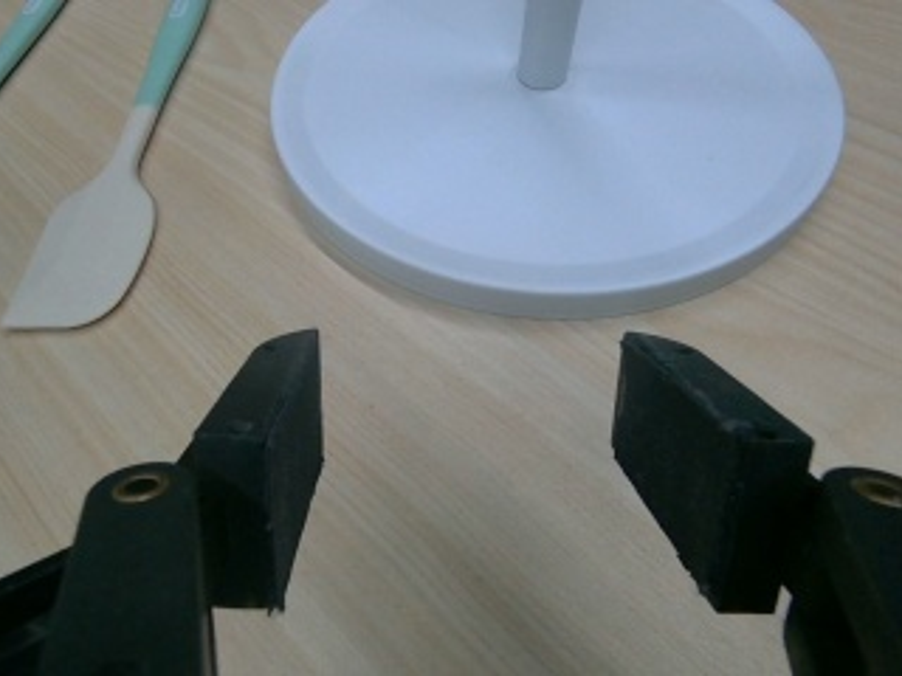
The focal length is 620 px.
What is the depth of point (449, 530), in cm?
15.6
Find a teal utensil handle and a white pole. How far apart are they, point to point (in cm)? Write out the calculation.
Teal utensil handle: at (4, 63), depth: about 27.0 cm
White pole: at (539, 66), depth: about 22.2 cm
Offset in the image plane: about 22.9 cm
Depth offset = 27.0 - 22.2 = 4.8 cm
Total distance = sqrt(offset in the image plane^2 + depth offset^2) = sqrt(22.9^2 + 4.8^2) = 23.4 cm
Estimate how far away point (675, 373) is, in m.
0.084
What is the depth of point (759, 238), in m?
0.185
